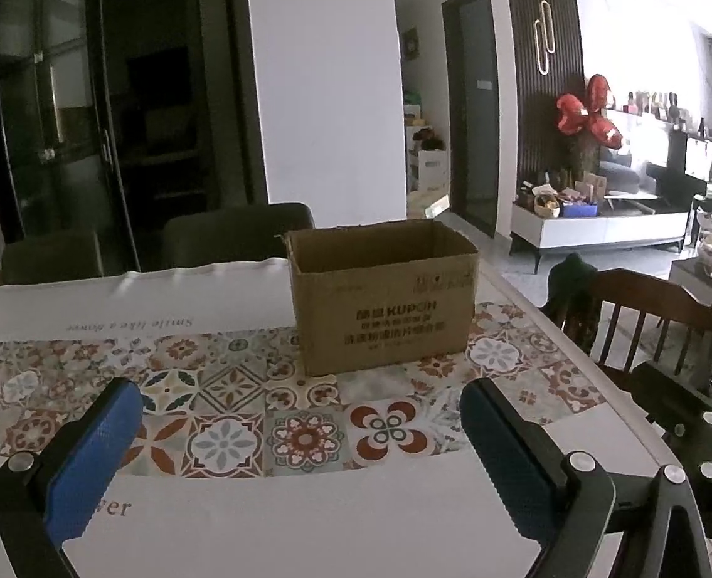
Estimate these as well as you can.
Camera distance of point (x=579, y=241)?
A) 4.69m
B) 2.37m
B)
Report the depth value at point (x=532, y=296).
A) 2.16m
B) 3.24m
C) 1.44m
D) 4.86m
A)
Is point (x=426, y=209) less than 1.4m from the camera?
A) Yes
B) No
B)
Which is closer to where the photo was taken from, point (x=269, y=400) or point (x=421, y=472)?
A) point (x=269, y=400)
B) point (x=421, y=472)
B)
Between point (x=197, y=385) and point (x=226, y=147), what's closest to the camera?
A) point (x=226, y=147)
B) point (x=197, y=385)
B)
Using depth, how far is point (x=532, y=296) from point (x=226, y=147)?
A) 0.86m
B) 1.87m
C) 4.06m
B)
